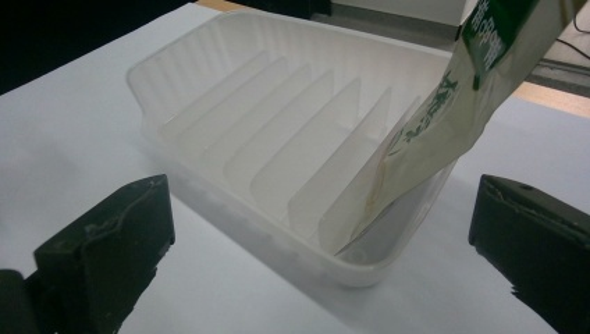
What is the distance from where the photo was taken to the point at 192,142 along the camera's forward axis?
0.228 meters

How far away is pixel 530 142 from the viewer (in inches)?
10.00

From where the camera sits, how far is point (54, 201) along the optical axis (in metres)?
0.279

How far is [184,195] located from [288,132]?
109mm

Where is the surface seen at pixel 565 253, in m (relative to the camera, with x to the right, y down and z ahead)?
(0.055, 0.018, 0.061)

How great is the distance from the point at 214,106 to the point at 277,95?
0.167 feet

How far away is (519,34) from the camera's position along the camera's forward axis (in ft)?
0.263

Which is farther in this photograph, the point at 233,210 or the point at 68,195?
the point at 68,195

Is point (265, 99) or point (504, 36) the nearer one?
point (504, 36)

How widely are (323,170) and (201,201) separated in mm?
123

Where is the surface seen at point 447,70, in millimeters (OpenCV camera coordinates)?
(66, -41, 129)

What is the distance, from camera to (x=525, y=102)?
28.7cm

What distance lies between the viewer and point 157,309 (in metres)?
0.204

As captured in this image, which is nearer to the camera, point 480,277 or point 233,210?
point 480,277

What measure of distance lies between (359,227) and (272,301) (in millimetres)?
84

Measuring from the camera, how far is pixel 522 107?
0.926 feet

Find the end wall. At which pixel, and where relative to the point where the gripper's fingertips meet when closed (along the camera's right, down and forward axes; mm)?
(317, 45), offset (11, -108, 140)

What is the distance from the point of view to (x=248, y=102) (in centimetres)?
25.5
